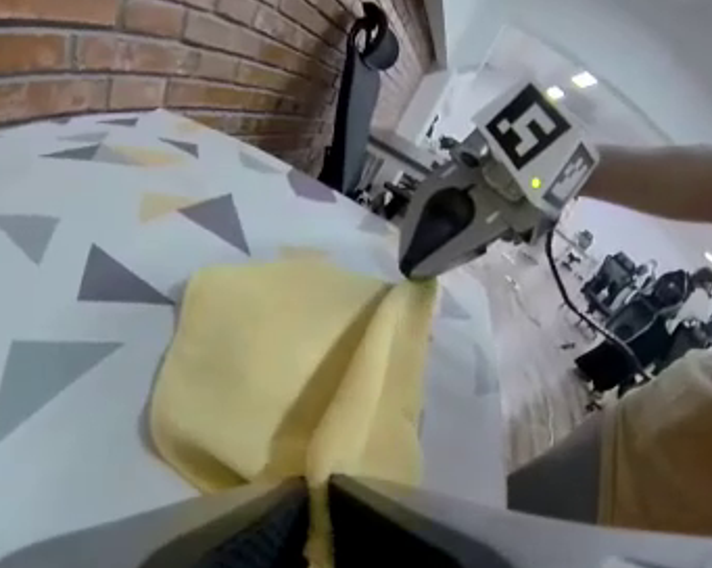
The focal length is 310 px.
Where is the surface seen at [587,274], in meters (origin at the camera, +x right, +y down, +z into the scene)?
(3.483, -0.221, 4.322)

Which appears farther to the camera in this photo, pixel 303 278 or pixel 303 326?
pixel 303 278

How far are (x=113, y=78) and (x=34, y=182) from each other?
26.3cm

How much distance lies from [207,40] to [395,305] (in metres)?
0.57

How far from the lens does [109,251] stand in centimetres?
17.5

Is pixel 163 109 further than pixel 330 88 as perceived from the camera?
No

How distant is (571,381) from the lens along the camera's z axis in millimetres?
2388

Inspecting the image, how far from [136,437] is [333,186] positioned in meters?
0.90

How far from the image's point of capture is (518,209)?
0.25 meters

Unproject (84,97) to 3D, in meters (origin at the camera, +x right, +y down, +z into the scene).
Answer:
(-0.352, -0.273, 0.304)

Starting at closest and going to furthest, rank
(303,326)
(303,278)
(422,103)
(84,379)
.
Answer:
1. (84,379)
2. (303,326)
3. (303,278)
4. (422,103)

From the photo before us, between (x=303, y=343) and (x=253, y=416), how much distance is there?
6.3 cm

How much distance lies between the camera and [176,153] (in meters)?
0.34

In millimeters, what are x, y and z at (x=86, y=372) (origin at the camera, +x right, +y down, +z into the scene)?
(-126, 39, 111)

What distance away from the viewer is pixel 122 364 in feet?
0.41

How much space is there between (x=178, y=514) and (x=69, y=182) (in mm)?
298

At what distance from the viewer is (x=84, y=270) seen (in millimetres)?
152

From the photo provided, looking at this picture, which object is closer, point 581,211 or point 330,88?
point 330,88

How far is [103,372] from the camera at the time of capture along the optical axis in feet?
0.38

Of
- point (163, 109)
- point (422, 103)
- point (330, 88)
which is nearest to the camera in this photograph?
point (163, 109)

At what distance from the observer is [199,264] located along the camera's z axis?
0.21 m

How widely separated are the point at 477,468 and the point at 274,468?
0.462 feet

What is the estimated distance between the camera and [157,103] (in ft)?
1.43
